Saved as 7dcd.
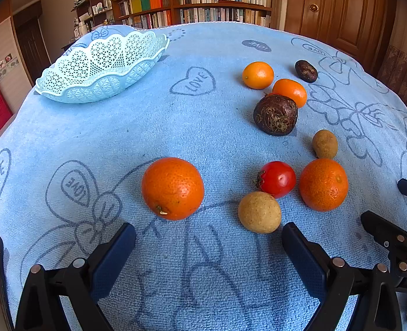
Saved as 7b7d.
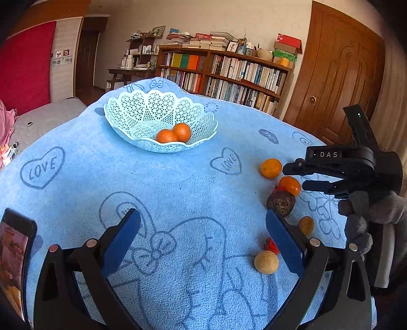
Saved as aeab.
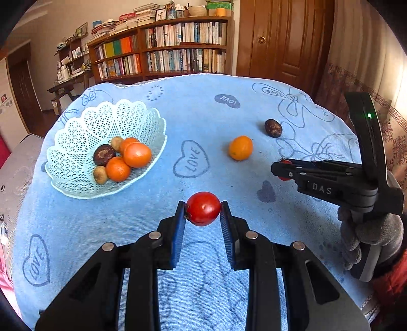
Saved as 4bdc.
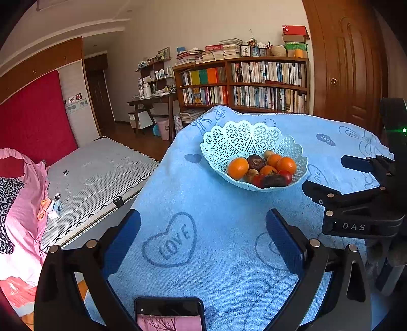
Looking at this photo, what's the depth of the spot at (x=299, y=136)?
About 42 cm.
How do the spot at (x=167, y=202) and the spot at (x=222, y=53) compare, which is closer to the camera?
The spot at (x=167, y=202).
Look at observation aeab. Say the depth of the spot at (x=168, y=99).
About 39 cm.
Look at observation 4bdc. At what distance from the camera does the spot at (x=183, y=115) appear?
About 206 cm.
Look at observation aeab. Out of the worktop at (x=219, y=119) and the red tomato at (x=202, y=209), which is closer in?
The red tomato.
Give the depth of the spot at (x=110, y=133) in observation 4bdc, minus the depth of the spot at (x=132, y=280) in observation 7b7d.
337 cm.
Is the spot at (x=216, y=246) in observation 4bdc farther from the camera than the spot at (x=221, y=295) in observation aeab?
Yep.
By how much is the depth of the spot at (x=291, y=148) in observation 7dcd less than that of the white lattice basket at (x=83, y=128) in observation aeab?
9 cm.
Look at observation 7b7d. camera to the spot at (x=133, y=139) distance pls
About 20 cm.
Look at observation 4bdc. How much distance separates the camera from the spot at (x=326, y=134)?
About 42 cm.
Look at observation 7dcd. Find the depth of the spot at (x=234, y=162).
About 14 cm.
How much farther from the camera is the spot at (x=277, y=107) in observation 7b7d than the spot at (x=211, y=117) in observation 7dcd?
100 cm.
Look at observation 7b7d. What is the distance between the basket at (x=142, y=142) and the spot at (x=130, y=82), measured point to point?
About 323 cm.
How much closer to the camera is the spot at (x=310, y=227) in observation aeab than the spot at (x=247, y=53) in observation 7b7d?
96 cm.
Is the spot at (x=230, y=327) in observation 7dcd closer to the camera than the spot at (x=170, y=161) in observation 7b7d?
Yep.
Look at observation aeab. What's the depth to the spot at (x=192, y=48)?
About 107 cm.
